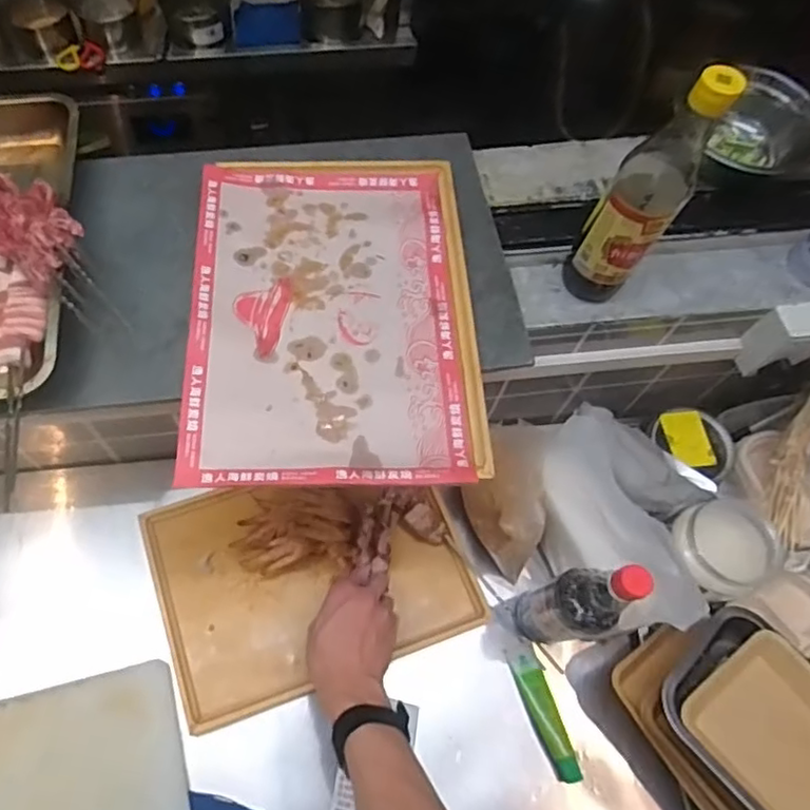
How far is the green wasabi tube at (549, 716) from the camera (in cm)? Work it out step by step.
Edges: (520, 653), (571, 783)
True size ≈ 15.5 cm
Apparent size = √((571 - 520)² + (783 - 653)²) = 140 px
Focal length ≈ 640 px
Distance from the camera = focal length · true size / apparent size = 640 · 15.5 / 140 = 70.9 cm
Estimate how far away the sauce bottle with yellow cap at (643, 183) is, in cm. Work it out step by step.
Edges: (731, 65), (577, 298)
True size ≈ 25.1 cm
Apparent size = √((731 - 577)² + (298 - 65)²) = 279 px
Distance from the camera = focal length · true size / apparent size = 640 · 25.1 / 279 = 57.6 cm
